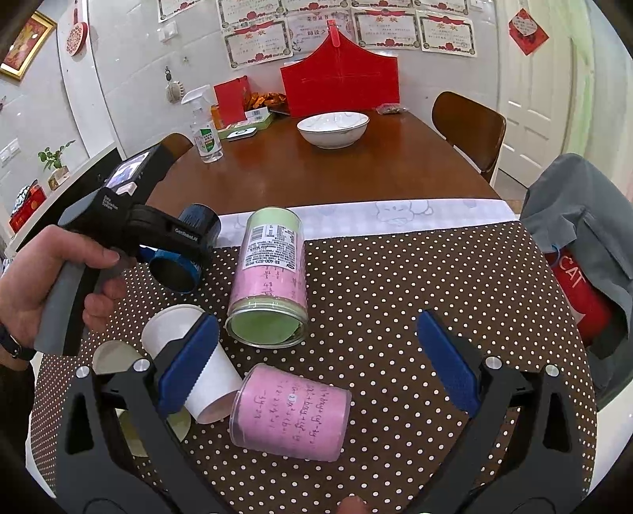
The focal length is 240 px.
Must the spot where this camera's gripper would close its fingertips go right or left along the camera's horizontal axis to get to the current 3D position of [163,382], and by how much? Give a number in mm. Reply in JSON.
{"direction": "left", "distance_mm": 53}

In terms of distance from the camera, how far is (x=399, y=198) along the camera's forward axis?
351 mm

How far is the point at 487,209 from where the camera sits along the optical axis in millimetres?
303

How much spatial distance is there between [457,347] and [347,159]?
1.479 ft

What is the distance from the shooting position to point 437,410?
14.4 cm

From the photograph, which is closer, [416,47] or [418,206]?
[418,206]

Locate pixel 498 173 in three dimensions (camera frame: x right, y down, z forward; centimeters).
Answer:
(167.2, -65.1, 173.6)

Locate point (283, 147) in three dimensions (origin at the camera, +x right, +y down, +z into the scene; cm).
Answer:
(-8.6, -24.4, 58.4)

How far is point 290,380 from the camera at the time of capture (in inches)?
5.51

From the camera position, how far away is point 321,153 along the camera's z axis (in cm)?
51.9

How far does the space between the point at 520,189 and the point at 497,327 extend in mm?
2215

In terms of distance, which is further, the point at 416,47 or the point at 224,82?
the point at 224,82

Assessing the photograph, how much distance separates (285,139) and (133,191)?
543 mm

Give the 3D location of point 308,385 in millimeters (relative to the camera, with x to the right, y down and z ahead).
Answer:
(-6, 92, 138)

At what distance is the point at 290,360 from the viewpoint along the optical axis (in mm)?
201

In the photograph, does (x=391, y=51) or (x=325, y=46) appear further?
(x=391, y=51)

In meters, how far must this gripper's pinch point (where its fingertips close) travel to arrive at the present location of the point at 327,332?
0.099

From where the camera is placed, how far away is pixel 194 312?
0.189 m

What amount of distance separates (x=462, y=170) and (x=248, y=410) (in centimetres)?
48.7

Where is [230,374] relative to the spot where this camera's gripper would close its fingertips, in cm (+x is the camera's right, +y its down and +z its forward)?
(-6.7, 6.3, 2.9)

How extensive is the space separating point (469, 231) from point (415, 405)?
0.746 feet

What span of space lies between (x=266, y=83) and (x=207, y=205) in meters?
0.775

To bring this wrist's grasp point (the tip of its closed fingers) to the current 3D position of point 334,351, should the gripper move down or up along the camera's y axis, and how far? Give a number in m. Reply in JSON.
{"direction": "down", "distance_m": 0.059}

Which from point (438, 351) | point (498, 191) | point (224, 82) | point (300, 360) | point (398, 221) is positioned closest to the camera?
point (438, 351)

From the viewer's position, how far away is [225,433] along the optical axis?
152 mm

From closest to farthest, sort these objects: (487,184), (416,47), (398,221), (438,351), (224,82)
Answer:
(438,351) → (398,221) → (487,184) → (416,47) → (224,82)

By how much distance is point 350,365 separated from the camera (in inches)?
7.44
